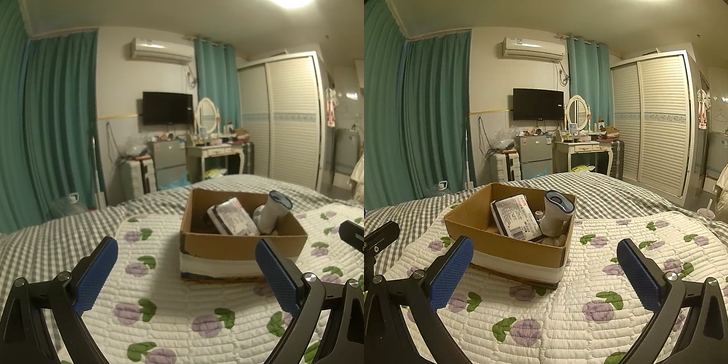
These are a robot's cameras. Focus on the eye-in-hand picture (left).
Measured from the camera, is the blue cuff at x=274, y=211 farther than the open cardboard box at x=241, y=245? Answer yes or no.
Yes.
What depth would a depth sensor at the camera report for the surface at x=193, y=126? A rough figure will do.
2428 mm.
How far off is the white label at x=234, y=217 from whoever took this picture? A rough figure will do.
346 mm.
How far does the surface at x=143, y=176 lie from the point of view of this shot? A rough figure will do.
1828 mm.
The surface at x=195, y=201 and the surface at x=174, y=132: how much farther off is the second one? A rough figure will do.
1916 mm.
